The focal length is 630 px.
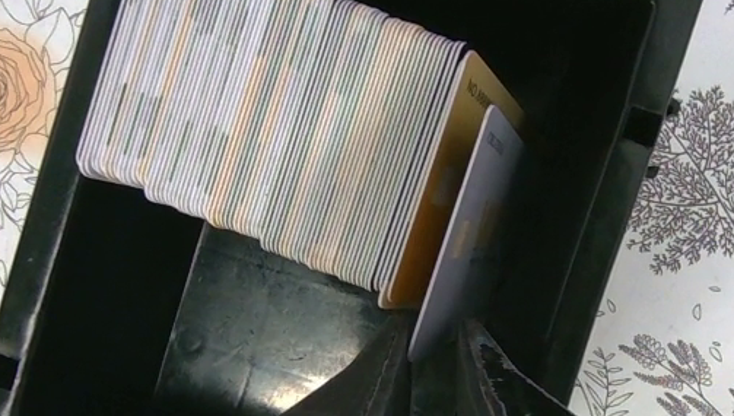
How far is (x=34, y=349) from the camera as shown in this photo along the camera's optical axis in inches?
5.43

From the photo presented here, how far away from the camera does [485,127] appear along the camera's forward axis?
0.416 ft

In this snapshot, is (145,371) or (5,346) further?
(145,371)

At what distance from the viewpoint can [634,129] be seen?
0.416ft

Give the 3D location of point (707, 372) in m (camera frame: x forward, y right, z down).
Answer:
(0.200, 0.116, 0.056)

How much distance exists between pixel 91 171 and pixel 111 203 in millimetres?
18

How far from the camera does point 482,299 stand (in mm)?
163

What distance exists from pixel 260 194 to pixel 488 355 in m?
0.06

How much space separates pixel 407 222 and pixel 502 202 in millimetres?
37

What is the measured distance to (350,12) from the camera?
129mm

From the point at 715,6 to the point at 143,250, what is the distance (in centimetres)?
19.3

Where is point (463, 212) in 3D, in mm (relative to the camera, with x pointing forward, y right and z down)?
(128, 20, 1)

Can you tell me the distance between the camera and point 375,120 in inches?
5.04

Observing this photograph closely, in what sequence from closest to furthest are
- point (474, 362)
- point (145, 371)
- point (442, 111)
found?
point (474, 362) → point (442, 111) → point (145, 371)

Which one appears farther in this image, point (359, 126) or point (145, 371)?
point (145, 371)

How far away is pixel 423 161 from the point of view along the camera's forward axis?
12.8 centimetres

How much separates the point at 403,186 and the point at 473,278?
0.117 feet

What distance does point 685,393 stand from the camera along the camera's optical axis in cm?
20.1

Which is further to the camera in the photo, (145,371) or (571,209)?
(145,371)

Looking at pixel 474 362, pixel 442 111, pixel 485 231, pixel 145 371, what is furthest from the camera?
pixel 145 371

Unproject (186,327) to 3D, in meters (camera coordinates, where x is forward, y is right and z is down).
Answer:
(0.214, -0.059, 0.040)

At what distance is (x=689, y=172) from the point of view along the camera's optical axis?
0.661 ft

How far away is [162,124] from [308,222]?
35mm
